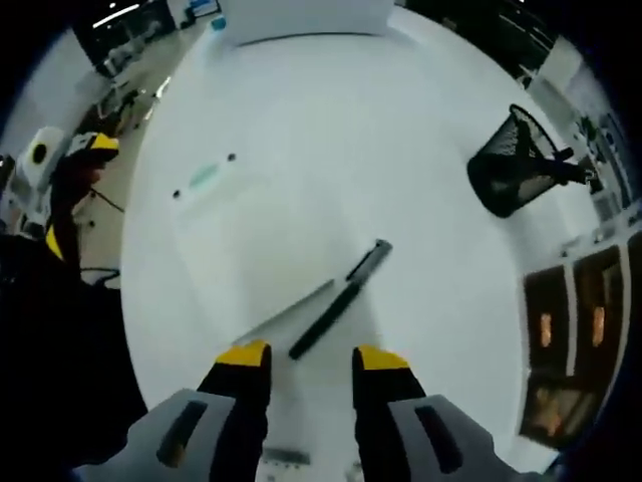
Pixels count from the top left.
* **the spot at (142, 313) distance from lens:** 6 in
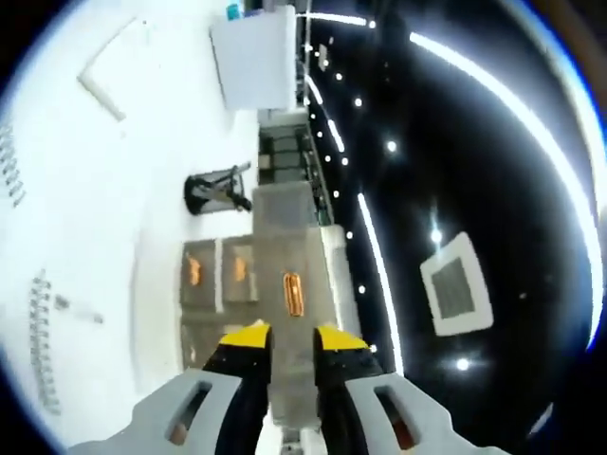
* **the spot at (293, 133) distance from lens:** 225 in
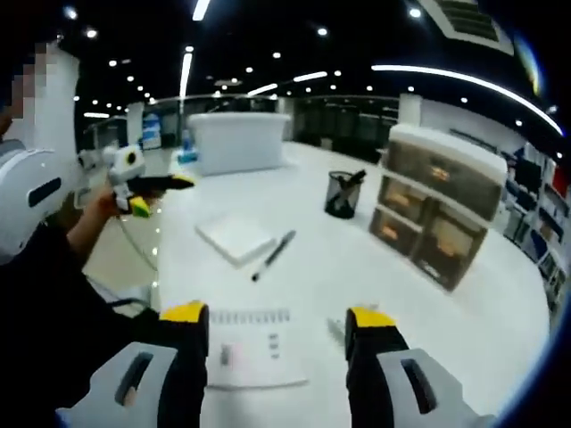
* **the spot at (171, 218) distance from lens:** 19 in
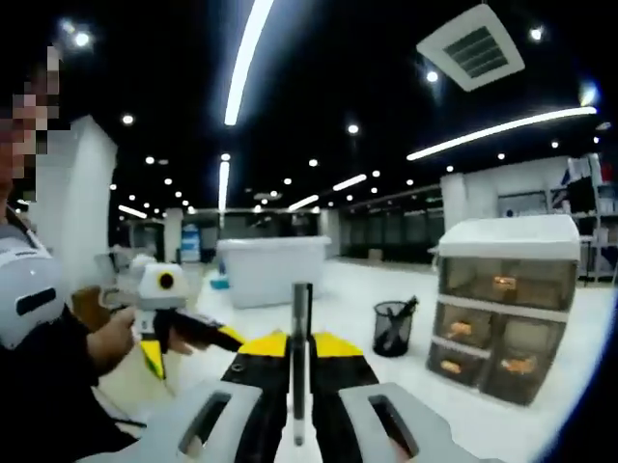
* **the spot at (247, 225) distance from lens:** 240 in
